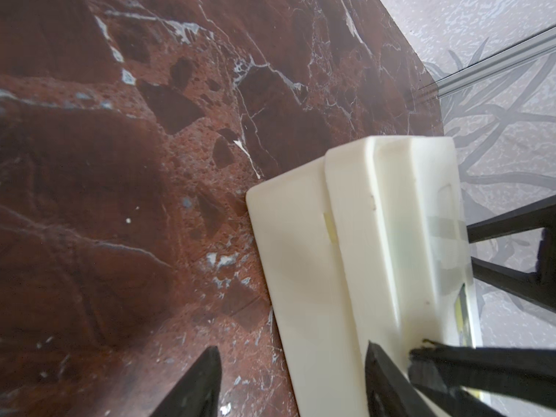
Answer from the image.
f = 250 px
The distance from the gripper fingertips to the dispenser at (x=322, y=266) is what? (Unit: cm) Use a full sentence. Right now, the dispenser at (x=322, y=266) is 3.9 centimeters from the gripper tips.
